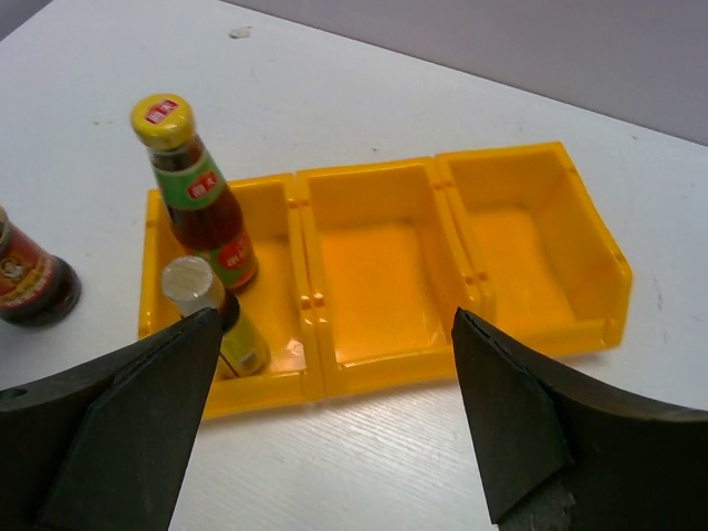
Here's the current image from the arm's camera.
Which is closer to where the photo was taken from, the tall sauce bottle at pixel <204, 204> or the surface at <402, 438>?
A. the tall sauce bottle at pixel <204, 204>
B. the surface at <402, 438>
A
Could you check if the surface at <310, 120> is closer to the camera than 0.7 metres?
A. Yes
B. No
A
From where the camera stands, is the surface at <65, 260> or the surface at <584, 165> closer?
A. the surface at <584, 165>
B. the surface at <65, 260>
B
Find the depth of the surface at <397, 472>.
A. 0.329 metres
B. 1.161 metres
C. 0.618 metres
D. 0.175 metres
A
So which is further, the surface at <166, 66> or the surface at <239, 407>?
A. the surface at <239, 407>
B. the surface at <166, 66>
B
Next, the distance between the surface at <397, 472> and the tall sauce bottle at pixel <204, 204>.
A. 0.241 metres
B. 0.357 metres
A
How far apart, point to point, are the surface at <310, 120> and the surface at <584, 165>?
A. 0.312 metres
B. 0.180 metres
C. 0.541 metres
A
